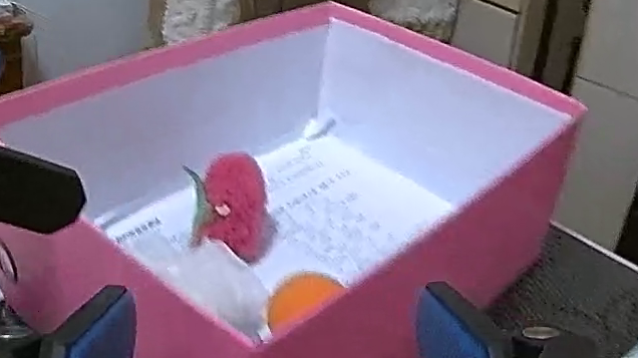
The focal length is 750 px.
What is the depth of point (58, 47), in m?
1.66
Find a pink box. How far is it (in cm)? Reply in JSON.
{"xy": [397, 136], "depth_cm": 52.4}
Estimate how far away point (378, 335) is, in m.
0.31
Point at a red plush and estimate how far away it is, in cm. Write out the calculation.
Pixel: (231, 196)
Edge pixels: (197, 210), (266, 205)
Apparent size = √((266 - 197)² + (210 - 205)²) = 69 px
Real size ≈ 3.9 cm
Distance = focal length · real size / apparent size = 750 · 3.9 / 69 = 42.4 cm
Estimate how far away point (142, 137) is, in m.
0.44
